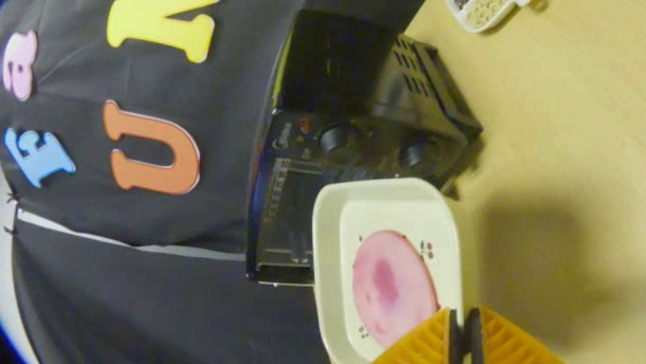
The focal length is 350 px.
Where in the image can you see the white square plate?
(389, 204)

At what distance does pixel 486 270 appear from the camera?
270mm

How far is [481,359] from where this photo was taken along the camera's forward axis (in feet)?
0.296

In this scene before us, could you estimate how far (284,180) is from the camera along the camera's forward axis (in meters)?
0.318

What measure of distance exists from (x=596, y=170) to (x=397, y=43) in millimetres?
287

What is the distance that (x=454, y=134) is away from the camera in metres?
0.280

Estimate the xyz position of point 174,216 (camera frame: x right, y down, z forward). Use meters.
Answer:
(-0.509, 0.122, 1.044)

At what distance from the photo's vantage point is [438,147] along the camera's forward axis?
28.5cm

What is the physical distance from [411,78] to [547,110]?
5.56 inches

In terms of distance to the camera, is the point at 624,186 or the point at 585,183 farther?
the point at 585,183

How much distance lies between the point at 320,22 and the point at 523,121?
256 millimetres

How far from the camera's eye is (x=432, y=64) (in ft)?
1.193

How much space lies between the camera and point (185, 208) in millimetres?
1021

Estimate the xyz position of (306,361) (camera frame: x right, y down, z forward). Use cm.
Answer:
(-12.8, 71.8, 108.5)

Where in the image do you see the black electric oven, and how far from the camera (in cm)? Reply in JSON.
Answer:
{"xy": [355, 130], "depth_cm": 26.6}

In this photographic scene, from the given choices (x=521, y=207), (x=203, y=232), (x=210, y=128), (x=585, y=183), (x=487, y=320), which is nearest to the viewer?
(x=487, y=320)

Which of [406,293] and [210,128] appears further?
[210,128]

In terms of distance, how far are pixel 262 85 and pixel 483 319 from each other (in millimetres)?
697

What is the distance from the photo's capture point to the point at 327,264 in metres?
0.243
